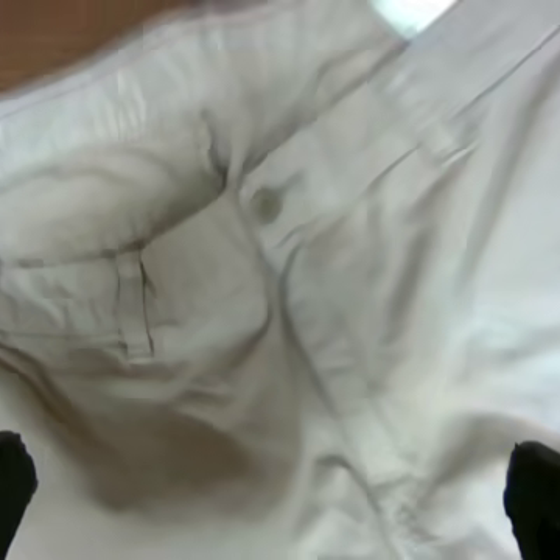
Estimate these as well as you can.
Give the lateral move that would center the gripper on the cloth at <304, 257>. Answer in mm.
Right: 18 millimeters
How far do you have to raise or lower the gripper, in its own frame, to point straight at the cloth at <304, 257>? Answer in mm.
Down: 30 millimeters
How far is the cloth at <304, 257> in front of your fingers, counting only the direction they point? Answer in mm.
164 millimeters
